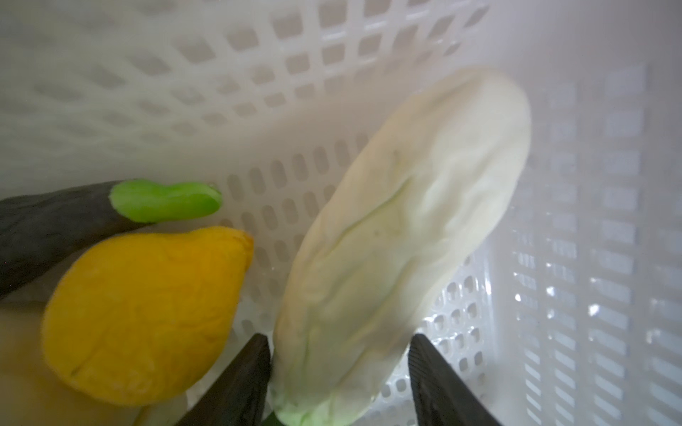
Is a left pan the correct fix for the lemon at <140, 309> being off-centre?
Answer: Yes.
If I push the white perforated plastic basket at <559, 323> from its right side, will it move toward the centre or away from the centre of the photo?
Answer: Toward the centre.
